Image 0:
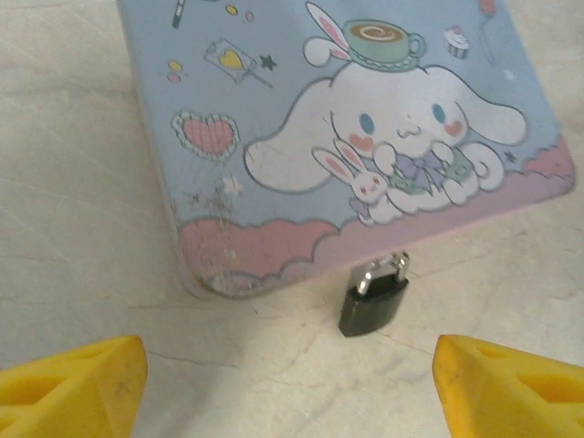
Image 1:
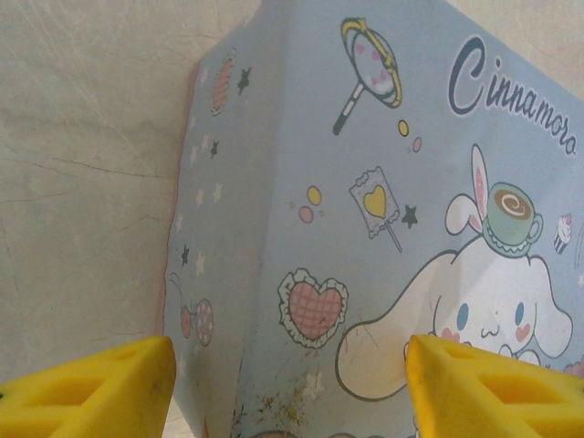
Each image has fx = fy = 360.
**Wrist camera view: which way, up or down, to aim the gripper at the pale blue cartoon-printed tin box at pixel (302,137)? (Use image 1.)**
Move up in the image.

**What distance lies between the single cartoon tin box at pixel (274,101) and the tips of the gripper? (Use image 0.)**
Distance is 0.078 m.

